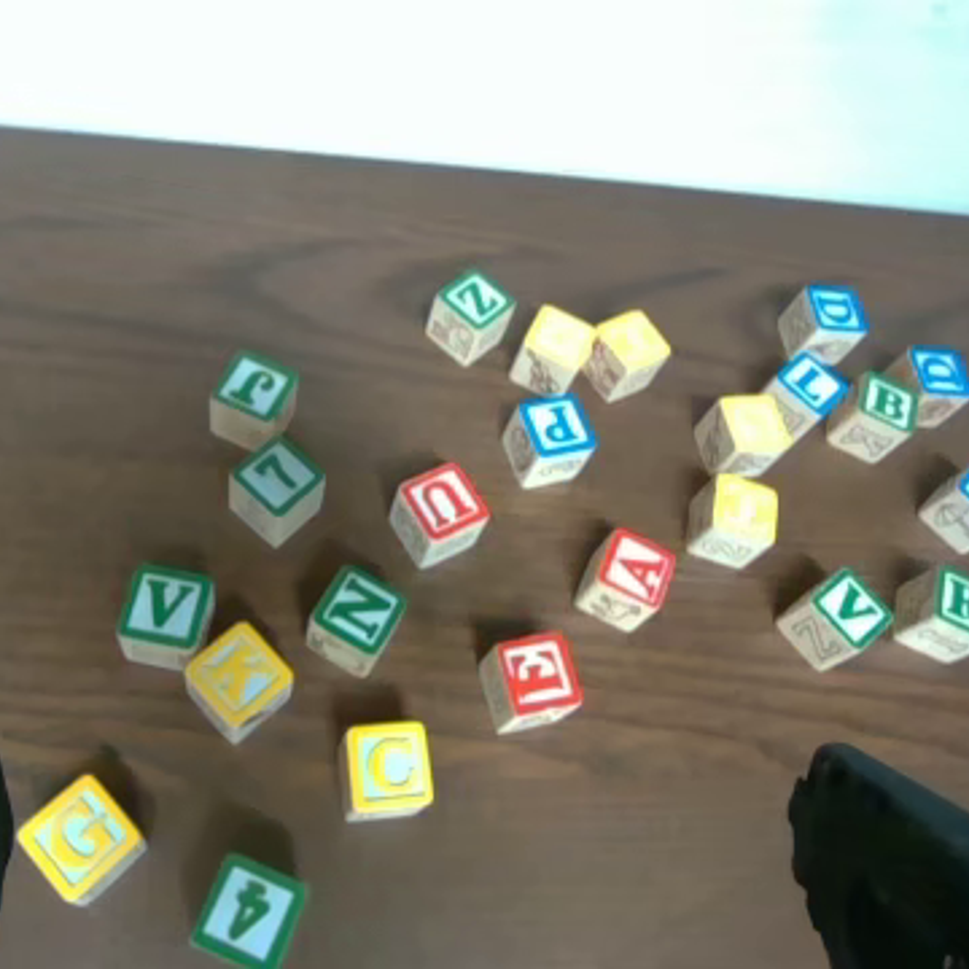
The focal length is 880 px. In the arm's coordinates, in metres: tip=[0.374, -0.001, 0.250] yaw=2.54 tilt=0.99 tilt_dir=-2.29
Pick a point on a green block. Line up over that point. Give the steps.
Green block: at (364, 606)
Going straight down, the gripper lands at: (272, 922)
Gap right in the image ≈ 0.027 m
Gap up in the image ≈ 0.113 m
Image right, in the arm's axes = (cos(yaw), sin(yaw)) = (cos(2.54), sin(2.54)) = (-0.824, 0.566)
Image up, in the arm's axes = (-sin(yaw), cos(yaw)) = (-0.566, -0.824)
Move = gap right · image right + gap up · image up = 0.027 · (-0.824, 0.566) + 0.113 · (-0.566, -0.824) = (-0.086, -0.078) m
Goal = tip + move = (0.374, -0.001) + (-0.086, -0.078) = (0.288, -0.079) m
Length of the move = √((-0.086)² + (-0.078)²) = 0.116 m
Lined up before the move (within 0.02 m)? 0.116 ≥ 0.02, so no
